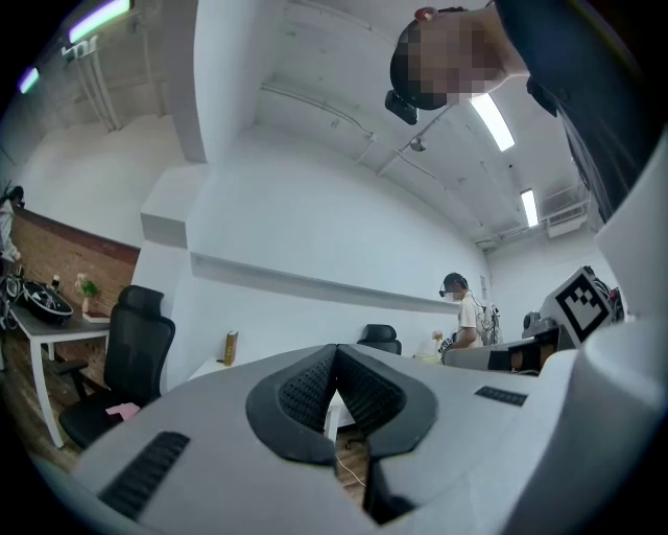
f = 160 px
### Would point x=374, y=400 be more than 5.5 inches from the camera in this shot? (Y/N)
N

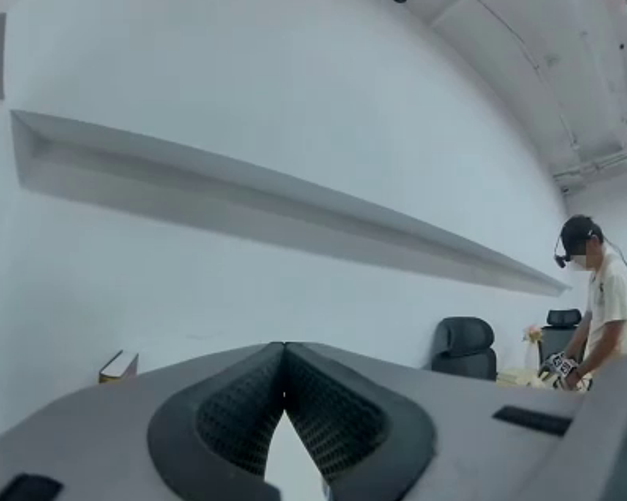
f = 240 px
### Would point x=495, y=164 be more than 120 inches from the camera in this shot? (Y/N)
N

